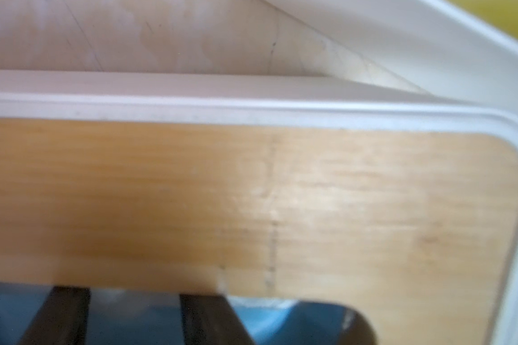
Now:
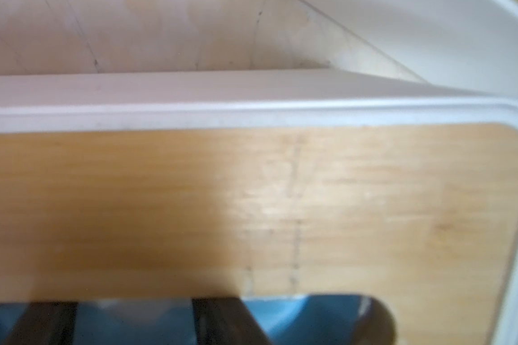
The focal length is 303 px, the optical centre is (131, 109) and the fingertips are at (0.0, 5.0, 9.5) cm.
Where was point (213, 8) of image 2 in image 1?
[227, 41]
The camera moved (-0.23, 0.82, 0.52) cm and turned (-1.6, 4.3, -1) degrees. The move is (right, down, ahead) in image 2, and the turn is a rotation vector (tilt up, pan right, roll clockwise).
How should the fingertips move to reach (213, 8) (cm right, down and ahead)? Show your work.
In image 1: (227, 41)
Lens distortion: small, but non-square pixels can throw off triangulation
Depth: about 11.7 cm
Right of the camera: about 3.2 cm
Down from the camera: about -3.7 cm
From the fingertips = (right, down, depth) - fingertips = (3.2, -3.7, 11.7) - (0.0, 5.0, 9.5) = (3.2, -8.7, 2.2) cm
Would the fingertips close on that exact spot? no
